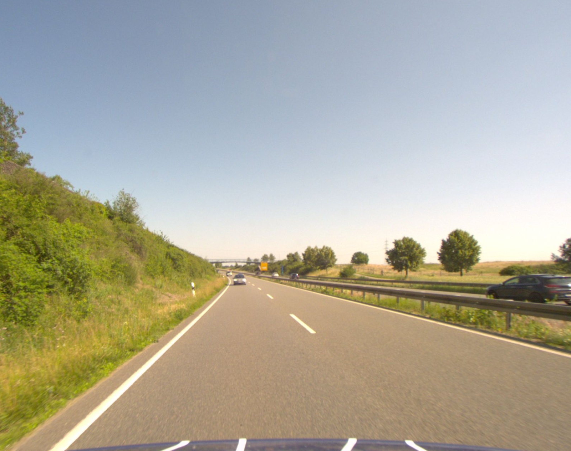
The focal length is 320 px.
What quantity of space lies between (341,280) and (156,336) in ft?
167

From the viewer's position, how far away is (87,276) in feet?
34.6

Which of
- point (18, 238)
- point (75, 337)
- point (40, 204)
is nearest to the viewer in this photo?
point (75, 337)

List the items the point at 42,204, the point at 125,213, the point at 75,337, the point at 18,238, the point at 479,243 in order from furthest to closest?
the point at 479,243
the point at 125,213
the point at 42,204
the point at 18,238
the point at 75,337

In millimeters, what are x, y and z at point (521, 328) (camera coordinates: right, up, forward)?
(6071, -2775, 9066)

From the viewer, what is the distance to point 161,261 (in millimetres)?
24962

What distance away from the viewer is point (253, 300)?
776 inches

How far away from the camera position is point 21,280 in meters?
7.47

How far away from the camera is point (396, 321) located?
35.9 ft

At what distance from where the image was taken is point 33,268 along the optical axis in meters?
8.66

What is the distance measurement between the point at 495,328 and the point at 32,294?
12144 millimetres

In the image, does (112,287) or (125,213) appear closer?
(112,287)

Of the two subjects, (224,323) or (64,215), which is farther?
(64,215)

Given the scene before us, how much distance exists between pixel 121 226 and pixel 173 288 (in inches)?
258

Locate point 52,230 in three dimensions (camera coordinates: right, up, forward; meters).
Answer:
(-8.16, -0.12, 10.47)

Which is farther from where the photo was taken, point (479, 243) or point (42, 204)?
point (479, 243)

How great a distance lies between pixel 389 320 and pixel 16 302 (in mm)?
11456

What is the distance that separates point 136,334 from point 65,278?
14.6ft

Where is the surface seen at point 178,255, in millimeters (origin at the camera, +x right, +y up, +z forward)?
(-12075, -3406, 34998)

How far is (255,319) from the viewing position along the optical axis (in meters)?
11.5

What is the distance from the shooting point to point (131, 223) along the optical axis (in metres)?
30.9

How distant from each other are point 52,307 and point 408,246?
58.1 metres

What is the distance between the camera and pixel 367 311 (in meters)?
13.7
